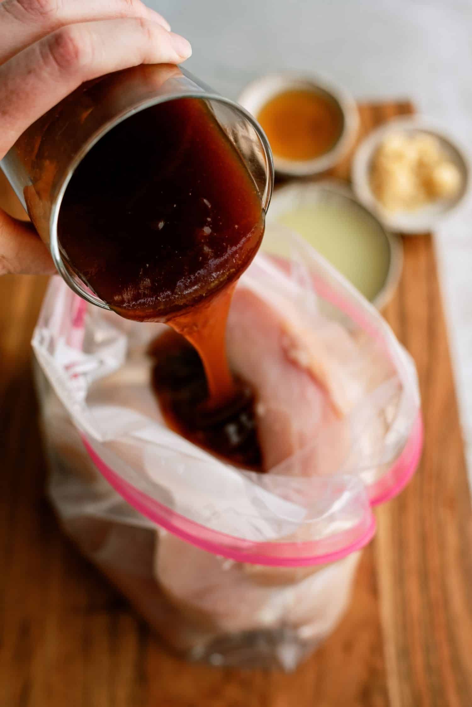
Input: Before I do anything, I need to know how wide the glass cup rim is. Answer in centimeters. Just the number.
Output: 8
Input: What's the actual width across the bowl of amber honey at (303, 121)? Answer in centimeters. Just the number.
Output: 8
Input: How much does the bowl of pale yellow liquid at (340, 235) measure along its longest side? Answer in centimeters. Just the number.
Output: 9
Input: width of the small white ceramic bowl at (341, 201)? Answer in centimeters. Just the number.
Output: 9
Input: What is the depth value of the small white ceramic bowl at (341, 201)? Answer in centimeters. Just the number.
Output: 61
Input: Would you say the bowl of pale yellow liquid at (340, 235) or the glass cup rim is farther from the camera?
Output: bowl of pale yellow liquid
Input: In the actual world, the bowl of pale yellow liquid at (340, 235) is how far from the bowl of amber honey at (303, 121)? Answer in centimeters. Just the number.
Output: 9
